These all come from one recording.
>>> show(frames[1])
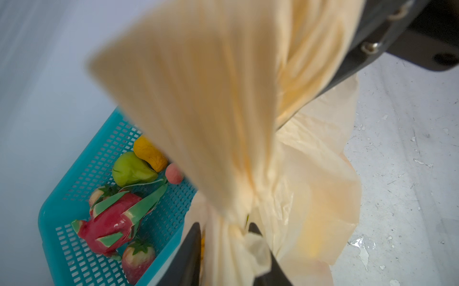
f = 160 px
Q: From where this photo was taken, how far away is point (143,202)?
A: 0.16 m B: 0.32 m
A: B
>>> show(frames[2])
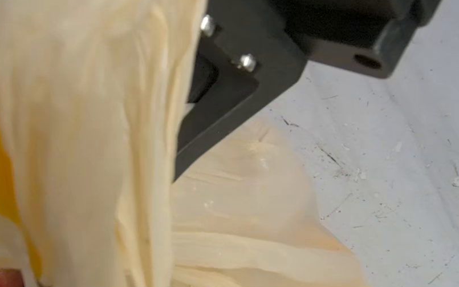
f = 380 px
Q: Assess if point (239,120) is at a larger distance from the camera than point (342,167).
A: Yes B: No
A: B
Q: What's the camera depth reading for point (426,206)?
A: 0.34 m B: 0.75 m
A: A
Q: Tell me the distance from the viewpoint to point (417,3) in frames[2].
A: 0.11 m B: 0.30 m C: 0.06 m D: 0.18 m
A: A
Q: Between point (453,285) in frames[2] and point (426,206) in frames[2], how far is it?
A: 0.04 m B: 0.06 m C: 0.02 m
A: B
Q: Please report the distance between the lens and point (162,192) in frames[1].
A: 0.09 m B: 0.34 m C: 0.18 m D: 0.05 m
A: B
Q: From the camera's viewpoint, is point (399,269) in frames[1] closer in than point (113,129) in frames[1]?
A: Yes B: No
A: A
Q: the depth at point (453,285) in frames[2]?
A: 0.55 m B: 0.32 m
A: B
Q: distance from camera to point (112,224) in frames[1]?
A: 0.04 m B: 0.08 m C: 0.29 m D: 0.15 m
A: C
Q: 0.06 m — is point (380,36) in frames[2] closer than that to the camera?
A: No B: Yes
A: A
